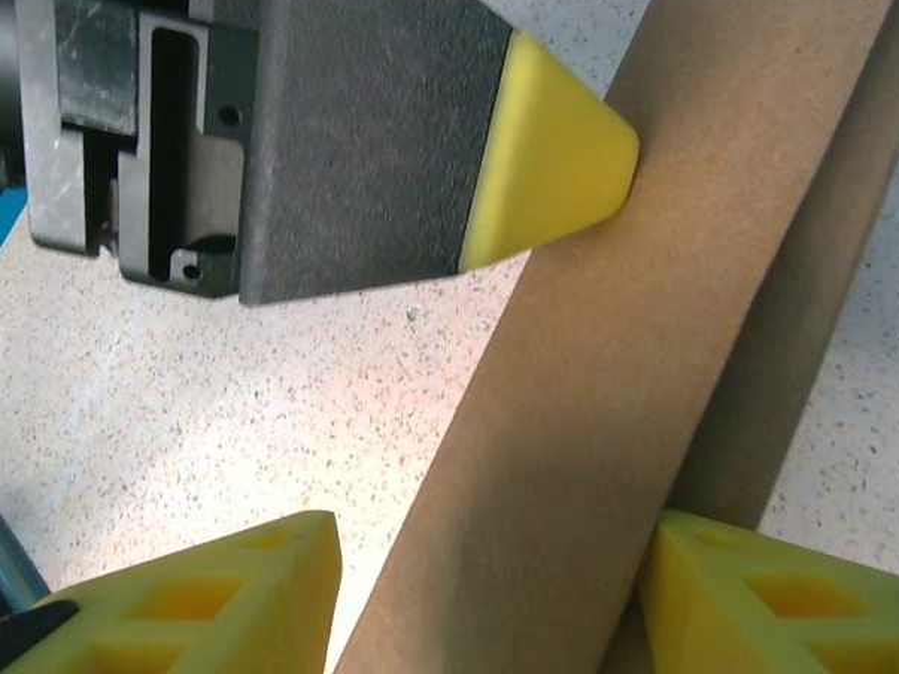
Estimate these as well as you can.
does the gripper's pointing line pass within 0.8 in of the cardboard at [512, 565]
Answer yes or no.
yes
